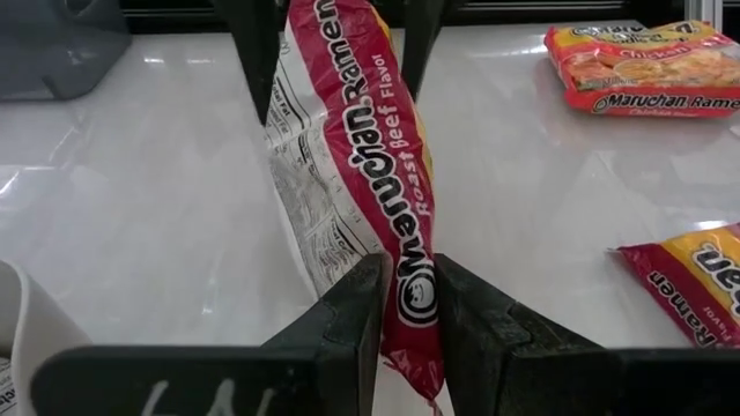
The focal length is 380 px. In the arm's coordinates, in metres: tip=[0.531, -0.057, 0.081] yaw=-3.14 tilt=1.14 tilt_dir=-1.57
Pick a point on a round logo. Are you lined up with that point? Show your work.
Round logo: at (413, 303)
Where the gripper would land if lowered vertically: (407, 276)
Offset right in the picture ≈ 0.000 m
Offset up in the picture ≈ -0.014 m
Picture right, in the arm's axes = (cos(yaw), sin(yaw)) = (cos(-3.14), sin(-3.14)) = (-1.000, -0.002)
Picture up, in the arm's axes = (-sin(yaw), cos(yaw)) = (0.002, -1.000)
Move = offset right × picture right + offset up × picture up = 0.000 × (-1.000, -0.002) + (-0.014) × (0.002, -1.000) = (0.000, 0.014) m
Target = tip + move = (0.531, -0.057) + (0.000, 0.014) = (0.531, -0.043) m
Distance to move = √(0.000² + 0.014²) = 0.014 m
Lined up (within 0.02 m)? 0.014 < 0.02, so yes
